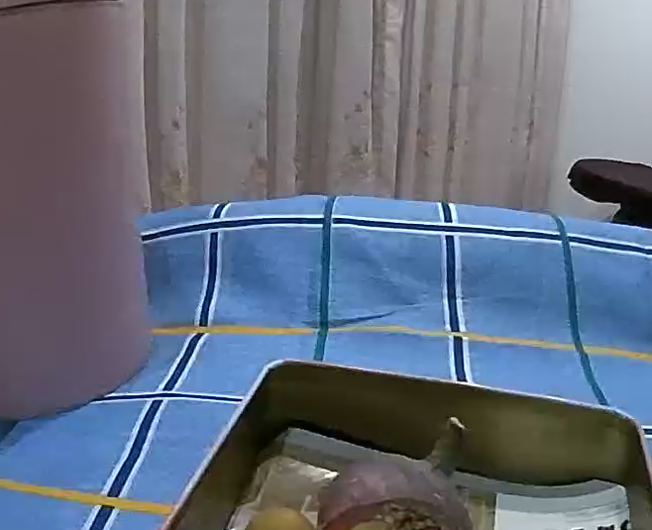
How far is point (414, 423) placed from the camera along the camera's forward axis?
239 millimetres

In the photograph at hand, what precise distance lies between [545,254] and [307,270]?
15.4cm

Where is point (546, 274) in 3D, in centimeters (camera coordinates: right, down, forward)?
(14.0, 0.3, 37.5)

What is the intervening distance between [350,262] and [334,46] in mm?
1083

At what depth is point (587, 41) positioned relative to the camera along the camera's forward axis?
2337 millimetres

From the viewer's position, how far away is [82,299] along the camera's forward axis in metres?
0.294

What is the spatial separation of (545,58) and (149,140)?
1.767 m

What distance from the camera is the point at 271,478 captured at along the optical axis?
23.5 centimetres

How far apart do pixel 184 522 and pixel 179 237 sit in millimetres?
275

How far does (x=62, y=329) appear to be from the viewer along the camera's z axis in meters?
0.289

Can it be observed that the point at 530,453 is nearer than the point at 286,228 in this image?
Yes

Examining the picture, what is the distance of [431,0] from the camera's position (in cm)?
161.5

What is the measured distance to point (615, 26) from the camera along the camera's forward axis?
88.97 inches

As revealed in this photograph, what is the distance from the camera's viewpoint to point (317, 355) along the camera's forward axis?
342 millimetres

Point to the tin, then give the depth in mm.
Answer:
(216, 516), 199 mm

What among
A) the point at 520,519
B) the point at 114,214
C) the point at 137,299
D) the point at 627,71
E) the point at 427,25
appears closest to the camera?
the point at 520,519

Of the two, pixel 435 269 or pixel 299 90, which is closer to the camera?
pixel 435 269

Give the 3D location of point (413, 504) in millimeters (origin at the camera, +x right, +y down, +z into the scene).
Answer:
(18, 49, 116)
